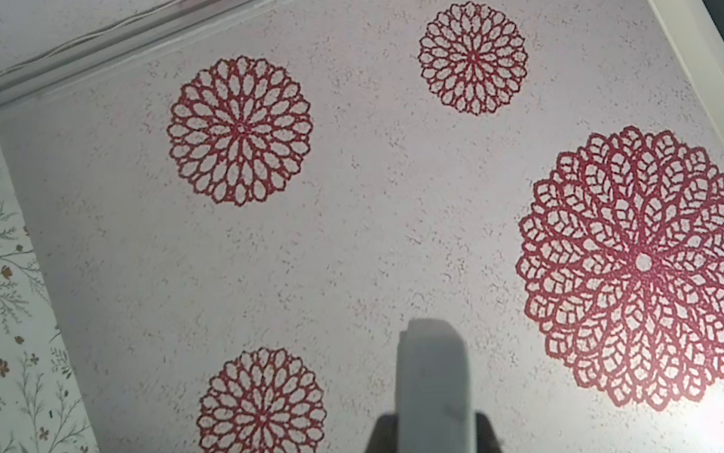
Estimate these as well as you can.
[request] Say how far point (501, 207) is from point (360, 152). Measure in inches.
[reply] Roughly 8.7 inches.
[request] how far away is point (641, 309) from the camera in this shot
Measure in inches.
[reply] Approximately 28.3 inches.
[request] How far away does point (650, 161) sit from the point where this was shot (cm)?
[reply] Point (650, 161) sits about 72.0 centimetres away.
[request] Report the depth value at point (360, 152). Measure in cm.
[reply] Approximately 75.1 centimetres.
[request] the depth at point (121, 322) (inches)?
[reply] Close to 30.3 inches.
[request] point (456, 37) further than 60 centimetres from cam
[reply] Yes
